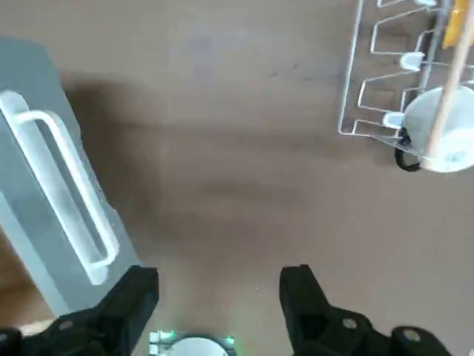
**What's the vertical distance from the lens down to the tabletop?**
51.3 cm

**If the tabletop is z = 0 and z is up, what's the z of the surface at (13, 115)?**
26.1 cm

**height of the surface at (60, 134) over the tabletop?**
25.6 cm

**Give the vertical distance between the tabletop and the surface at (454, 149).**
14.8 cm

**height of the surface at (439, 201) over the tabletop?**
0.0 cm

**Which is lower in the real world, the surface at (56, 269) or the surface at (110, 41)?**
the surface at (110, 41)

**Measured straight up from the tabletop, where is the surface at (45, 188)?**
26.5 cm

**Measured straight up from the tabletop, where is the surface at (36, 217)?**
28.6 cm

